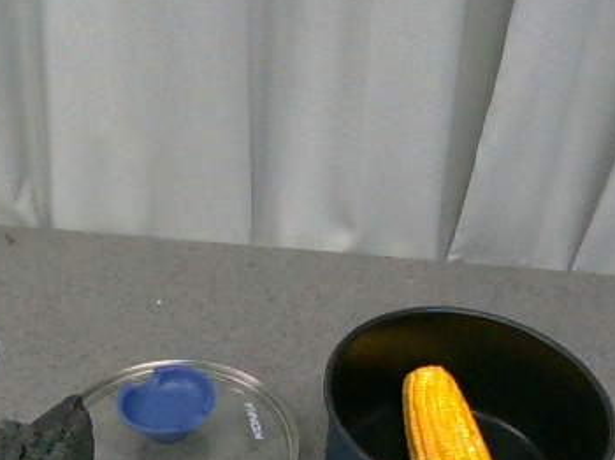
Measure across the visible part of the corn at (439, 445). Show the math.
Physical span ≈ 4.5 cm
Opposite edges: (411, 458), (479, 429)
Span in the image = √((479 − 411)² + (458 − 429)²) = 74 px
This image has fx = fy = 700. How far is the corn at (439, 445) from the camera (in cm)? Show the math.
Distance from the camera = focal length × physical span ÷ span in the image = 700 × 4.5 ÷ 74 = 42.6 cm
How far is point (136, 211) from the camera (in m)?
0.71
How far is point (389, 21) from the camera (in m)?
0.58
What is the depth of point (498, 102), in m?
0.60
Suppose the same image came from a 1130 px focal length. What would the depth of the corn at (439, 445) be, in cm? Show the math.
Distance from the camera = focal length × physical span ÷ span in the image = 1130 × 4.5 ÷ 74 = 68.7 cm
